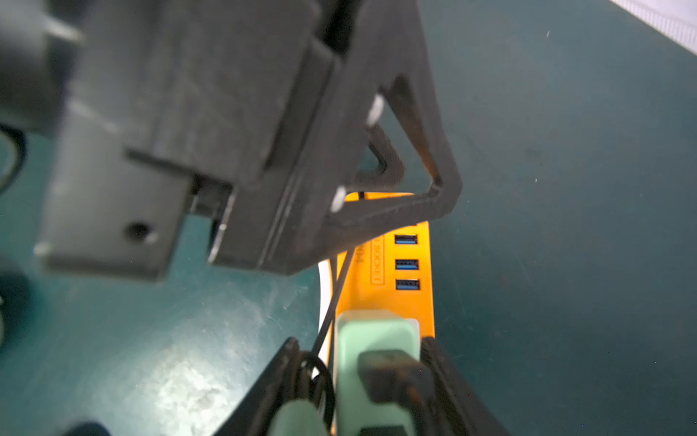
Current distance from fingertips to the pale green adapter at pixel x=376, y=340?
About 2.5 cm.
